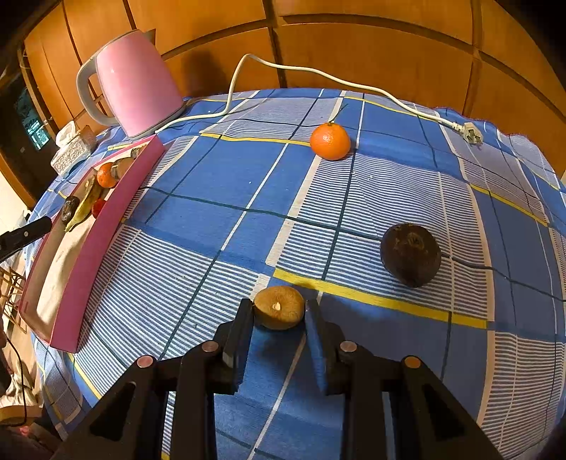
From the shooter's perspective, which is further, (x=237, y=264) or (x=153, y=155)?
(x=153, y=155)

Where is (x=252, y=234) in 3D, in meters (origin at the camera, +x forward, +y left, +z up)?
(0.164, 0.020, 0.010)

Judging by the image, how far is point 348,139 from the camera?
0.19 m

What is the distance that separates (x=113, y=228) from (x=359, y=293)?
239mm

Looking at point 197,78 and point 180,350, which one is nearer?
point 180,350

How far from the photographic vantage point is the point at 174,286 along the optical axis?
0.14m

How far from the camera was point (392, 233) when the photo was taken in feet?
0.41

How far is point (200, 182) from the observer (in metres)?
0.21

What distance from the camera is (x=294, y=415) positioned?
90mm

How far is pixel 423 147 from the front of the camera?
7.75 inches

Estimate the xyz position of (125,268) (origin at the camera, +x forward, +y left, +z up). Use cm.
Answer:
(15.8, 13.5, -1.9)

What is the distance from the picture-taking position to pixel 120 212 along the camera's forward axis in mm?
193

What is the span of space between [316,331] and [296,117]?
27.8cm

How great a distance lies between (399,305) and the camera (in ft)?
0.38

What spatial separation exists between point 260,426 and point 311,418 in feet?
0.09

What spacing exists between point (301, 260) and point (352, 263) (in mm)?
34

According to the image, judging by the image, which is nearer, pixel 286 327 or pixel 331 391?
pixel 331 391
